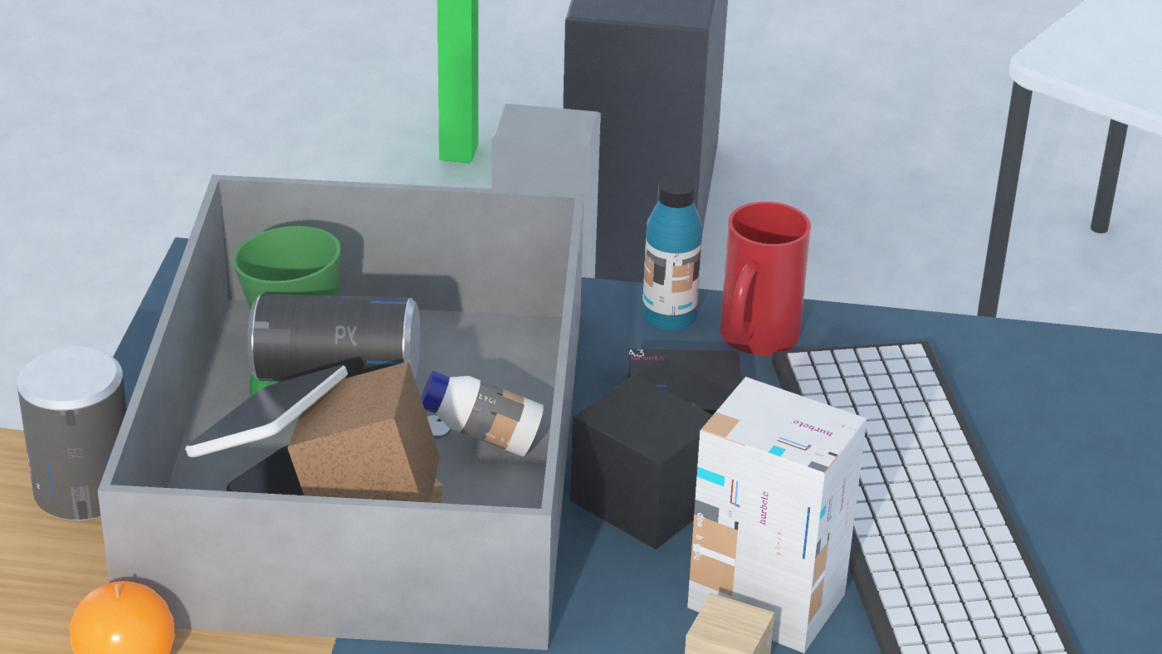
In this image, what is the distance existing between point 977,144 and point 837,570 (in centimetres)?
235.2

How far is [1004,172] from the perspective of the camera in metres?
3.18

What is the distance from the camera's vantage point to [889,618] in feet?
5.13

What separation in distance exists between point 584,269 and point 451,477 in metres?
1.41

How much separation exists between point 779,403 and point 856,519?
6.69 inches

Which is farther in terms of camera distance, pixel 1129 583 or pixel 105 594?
pixel 1129 583

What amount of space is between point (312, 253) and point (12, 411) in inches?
58.77

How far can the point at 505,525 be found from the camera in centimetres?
148.8

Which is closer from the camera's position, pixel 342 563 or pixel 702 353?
pixel 342 563

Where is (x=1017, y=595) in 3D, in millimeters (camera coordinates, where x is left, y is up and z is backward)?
(-306, -189, -1586)

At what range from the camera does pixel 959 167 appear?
3.76 m

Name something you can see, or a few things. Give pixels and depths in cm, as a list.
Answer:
- can [330,334]: 167.7 cm

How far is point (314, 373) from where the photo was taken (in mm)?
1637

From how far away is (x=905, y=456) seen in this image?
170.9cm

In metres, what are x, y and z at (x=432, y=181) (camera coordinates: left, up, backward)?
(0.243, 0.237, -3.677)

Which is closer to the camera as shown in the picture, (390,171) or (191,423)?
(191,423)

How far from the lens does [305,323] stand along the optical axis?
5.512 ft

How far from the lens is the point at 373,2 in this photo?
4.18 m
